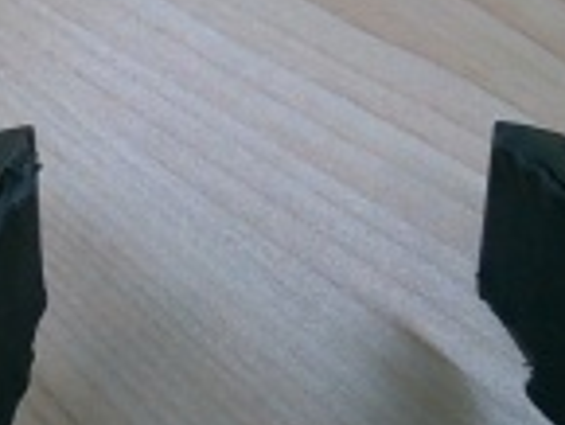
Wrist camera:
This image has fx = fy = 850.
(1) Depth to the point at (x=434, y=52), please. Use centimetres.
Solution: The point at (x=434, y=52) sits 14.7 cm from the camera.
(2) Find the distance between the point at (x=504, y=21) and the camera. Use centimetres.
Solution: The point at (x=504, y=21) sits 15.2 cm from the camera.
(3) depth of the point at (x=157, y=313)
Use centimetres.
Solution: From the viewpoint of this photo, the point at (x=157, y=313) is 11.9 cm away.
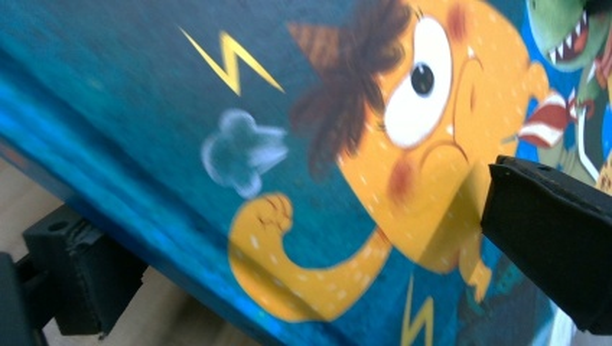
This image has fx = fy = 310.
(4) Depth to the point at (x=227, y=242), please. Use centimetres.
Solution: The point at (x=227, y=242) sits 6.4 cm from the camera.
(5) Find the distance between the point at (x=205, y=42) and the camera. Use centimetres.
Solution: The point at (x=205, y=42) sits 6.3 cm from the camera.
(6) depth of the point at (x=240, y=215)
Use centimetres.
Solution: From the viewpoint of this photo, the point at (x=240, y=215) is 6.5 cm away.
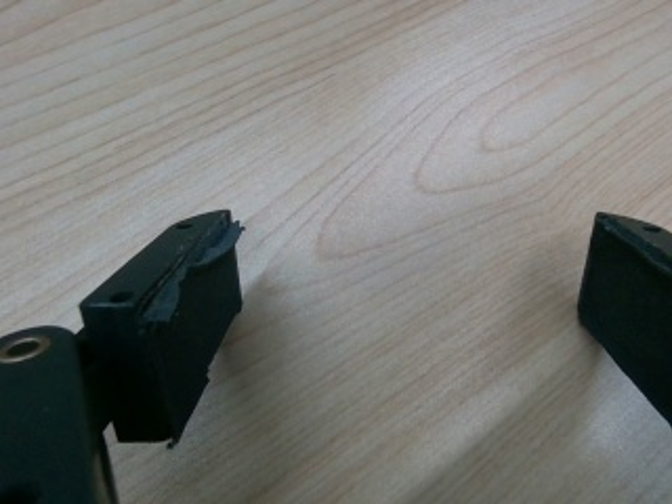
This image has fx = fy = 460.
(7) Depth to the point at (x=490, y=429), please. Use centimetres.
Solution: The point at (x=490, y=429) sits 9.5 cm from the camera.
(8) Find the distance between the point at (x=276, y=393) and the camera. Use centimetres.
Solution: The point at (x=276, y=393) sits 10.2 cm from the camera.
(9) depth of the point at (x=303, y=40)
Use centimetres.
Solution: From the viewpoint of this photo, the point at (x=303, y=40) is 14.0 cm away.
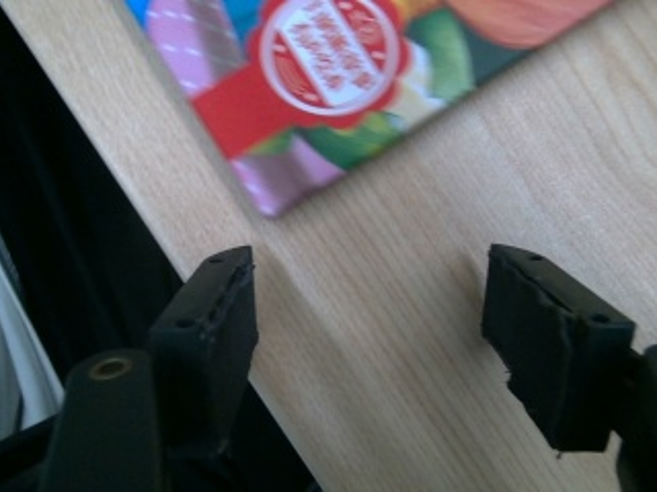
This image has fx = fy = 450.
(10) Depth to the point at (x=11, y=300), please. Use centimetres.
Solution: The point at (x=11, y=300) sits 17.7 cm from the camera.
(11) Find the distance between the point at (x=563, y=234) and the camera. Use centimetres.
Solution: The point at (x=563, y=234) sits 10.9 cm from the camera.
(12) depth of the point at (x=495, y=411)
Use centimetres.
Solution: From the viewpoint of this photo, the point at (x=495, y=411) is 10.7 cm away.
